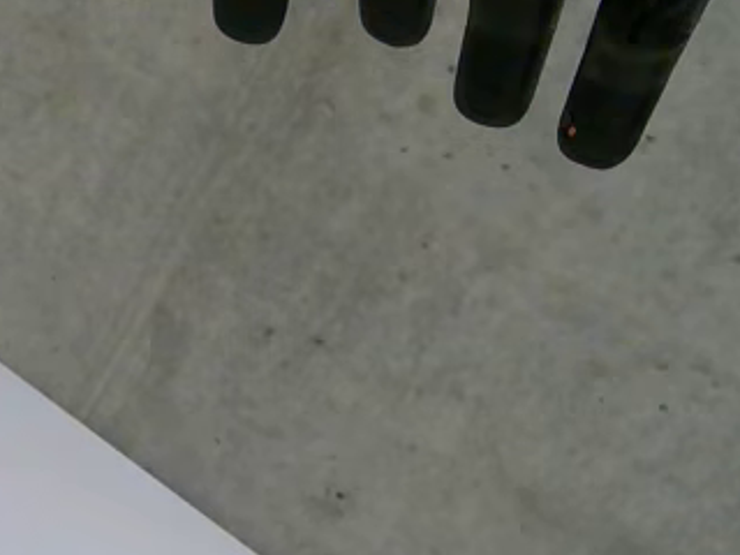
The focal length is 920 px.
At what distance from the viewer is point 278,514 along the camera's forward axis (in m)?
0.693

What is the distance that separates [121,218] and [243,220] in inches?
4.06

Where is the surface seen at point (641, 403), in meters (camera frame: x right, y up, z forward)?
(0.181, -0.087, 0.648)

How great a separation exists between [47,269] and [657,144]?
46.4cm

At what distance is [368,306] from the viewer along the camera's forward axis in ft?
2.233

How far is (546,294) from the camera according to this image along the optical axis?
2.162ft

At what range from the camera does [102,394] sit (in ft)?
2.361

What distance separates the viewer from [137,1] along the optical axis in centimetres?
71.1

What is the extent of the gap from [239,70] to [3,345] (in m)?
0.300

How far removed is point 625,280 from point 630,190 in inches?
2.35

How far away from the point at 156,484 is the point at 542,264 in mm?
333

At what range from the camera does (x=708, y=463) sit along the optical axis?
641mm

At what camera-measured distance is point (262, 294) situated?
2.280 ft

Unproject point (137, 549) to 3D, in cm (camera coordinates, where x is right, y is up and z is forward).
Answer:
(-15.9, -18.7, 60.2)

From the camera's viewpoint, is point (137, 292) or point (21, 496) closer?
point (21, 496)

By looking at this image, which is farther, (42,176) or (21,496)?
(42,176)

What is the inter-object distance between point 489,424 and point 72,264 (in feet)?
1.150

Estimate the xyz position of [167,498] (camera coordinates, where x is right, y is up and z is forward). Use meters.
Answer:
(-0.157, -0.172, 0.689)

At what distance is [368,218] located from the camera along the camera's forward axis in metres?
0.680

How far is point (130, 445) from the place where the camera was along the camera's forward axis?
715mm
